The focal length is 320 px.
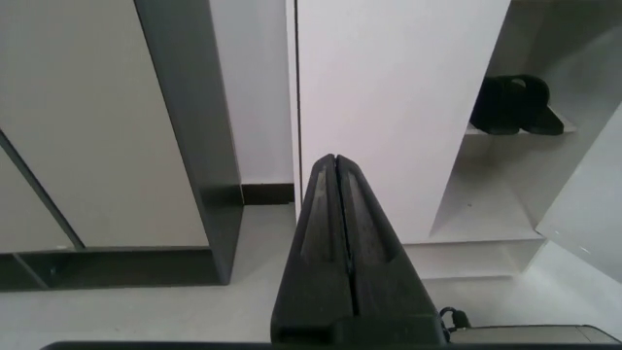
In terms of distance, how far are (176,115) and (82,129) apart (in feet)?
0.519

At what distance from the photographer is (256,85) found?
2.600 feet

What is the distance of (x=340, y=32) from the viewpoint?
42.7cm

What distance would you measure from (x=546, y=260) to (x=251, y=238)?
2.683 ft

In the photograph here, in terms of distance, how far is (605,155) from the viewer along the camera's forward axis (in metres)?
0.572

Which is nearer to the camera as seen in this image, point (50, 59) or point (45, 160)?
point (50, 59)

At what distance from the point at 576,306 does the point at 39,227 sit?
1.227m

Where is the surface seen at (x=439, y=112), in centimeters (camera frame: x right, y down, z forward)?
(21.0, -10.7, 51.1)

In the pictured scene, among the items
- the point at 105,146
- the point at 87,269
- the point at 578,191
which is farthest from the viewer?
the point at 87,269

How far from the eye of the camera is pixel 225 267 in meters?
0.782

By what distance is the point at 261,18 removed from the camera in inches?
27.56

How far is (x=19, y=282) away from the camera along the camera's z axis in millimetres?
776

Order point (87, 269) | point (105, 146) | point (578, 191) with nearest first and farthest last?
1. point (105, 146)
2. point (578, 191)
3. point (87, 269)

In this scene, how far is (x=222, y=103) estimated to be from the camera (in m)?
0.757

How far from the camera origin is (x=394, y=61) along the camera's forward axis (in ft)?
1.495

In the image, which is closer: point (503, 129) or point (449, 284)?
point (503, 129)

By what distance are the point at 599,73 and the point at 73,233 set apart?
1069 millimetres

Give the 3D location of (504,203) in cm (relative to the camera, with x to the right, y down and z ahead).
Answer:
(49.4, 6.2, 80.1)

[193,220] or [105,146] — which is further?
[193,220]

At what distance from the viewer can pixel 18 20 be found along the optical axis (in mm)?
414

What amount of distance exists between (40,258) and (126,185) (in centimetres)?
37.1

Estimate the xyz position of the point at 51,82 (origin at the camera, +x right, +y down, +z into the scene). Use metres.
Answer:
(-0.373, -0.140, 0.464)

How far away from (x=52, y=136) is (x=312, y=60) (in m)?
0.438
